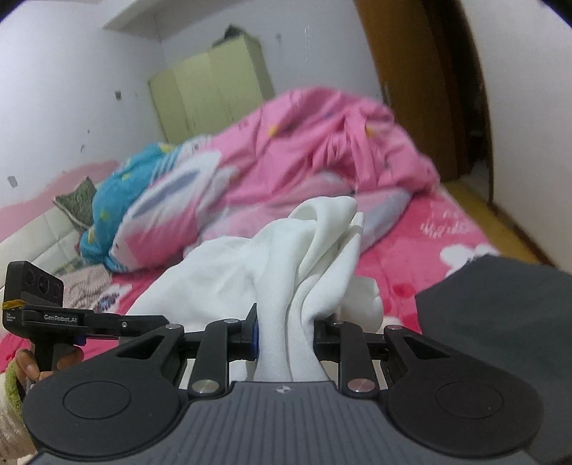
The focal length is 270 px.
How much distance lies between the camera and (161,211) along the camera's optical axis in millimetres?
733

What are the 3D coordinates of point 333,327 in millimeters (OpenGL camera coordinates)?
(18, -30, -97)

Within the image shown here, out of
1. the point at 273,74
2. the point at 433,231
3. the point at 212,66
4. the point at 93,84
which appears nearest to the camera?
the point at 433,231

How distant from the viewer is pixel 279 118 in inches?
31.94

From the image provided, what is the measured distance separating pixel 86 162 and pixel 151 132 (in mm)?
781

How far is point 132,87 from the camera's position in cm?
175.7

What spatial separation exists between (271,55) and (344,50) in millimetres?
650

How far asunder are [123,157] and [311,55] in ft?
5.852

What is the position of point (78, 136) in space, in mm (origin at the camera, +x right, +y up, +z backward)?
(-1411, 754, -1307)

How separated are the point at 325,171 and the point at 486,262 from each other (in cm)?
64.4

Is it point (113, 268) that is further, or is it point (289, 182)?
point (113, 268)

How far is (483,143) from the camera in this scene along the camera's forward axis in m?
1.759

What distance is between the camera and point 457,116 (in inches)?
68.99

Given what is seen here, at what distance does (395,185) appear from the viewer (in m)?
0.775

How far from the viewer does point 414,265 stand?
1.781 ft

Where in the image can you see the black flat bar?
[72,319]

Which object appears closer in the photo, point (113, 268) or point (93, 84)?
point (113, 268)

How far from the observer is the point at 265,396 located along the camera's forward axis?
0.055 meters
